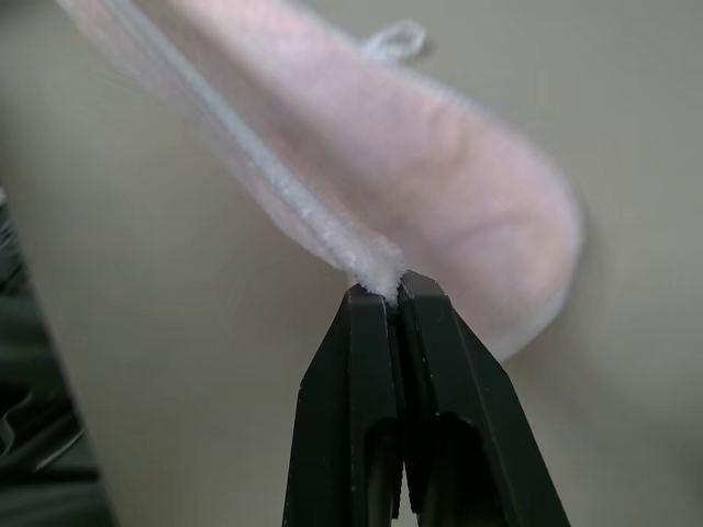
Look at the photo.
Q: Need to know how much deeper the spot at pixel (364, 167) is than the spot at pixel (432, 387). Give it in inches. Just the number.
A: 6.8
Q: Which is closer to the camera if you compare the spot at pixel (314, 425) and the spot at pixel (443, 98)?
A: spot at pixel (314, 425)
Q: For the log: distance between the spot at pixel (314, 425) and the spot at pixel (364, 167) in inches? Just the number.
A: 7.4
Q: Judging from the image, how far is the spot at pixel (455, 321) from the spot at pixel (443, 98) in inches? Just the number.
A: 8.5
Q: Which is farther out, the spot at pixel (455, 321) or the spot at pixel (391, 254)?
A: spot at pixel (391, 254)
Q: What distance separates the spot at pixel (393, 379) from the camera in inches? Just the number.
A: 2.6
